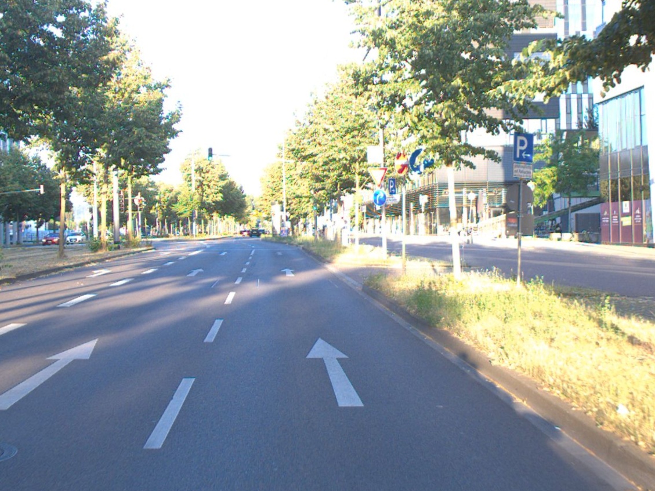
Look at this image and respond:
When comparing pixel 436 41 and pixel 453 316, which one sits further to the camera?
pixel 436 41

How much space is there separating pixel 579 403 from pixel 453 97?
1172cm

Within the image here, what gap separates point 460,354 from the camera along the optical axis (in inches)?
441

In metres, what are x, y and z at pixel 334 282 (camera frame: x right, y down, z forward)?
(0.19, 0.94, 25.40)

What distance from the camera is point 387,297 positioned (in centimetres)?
1801

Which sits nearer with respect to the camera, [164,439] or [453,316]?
[164,439]

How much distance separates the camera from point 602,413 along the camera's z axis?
6841 mm

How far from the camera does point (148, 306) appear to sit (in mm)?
17863

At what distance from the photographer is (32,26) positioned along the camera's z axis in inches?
992

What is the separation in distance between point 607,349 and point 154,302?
1104cm

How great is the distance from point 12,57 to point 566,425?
23975 mm

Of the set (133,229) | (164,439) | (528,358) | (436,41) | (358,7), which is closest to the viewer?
(164,439)

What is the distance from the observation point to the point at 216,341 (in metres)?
12.5

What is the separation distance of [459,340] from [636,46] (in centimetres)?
384

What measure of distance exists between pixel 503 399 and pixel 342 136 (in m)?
31.6

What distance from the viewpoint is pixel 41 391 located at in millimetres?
8863

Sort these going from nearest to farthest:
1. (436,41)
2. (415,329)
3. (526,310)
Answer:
(526,310) < (415,329) < (436,41)

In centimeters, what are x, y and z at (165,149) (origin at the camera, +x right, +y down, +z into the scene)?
(-810, -457, 4682)

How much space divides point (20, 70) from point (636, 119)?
2783cm

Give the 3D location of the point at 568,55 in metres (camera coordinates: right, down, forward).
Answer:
(2.44, -1.83, 9.44)

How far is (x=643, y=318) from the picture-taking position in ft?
43.3

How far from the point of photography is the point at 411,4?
1771 centimetres

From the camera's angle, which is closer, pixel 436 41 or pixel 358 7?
pixel 436 41
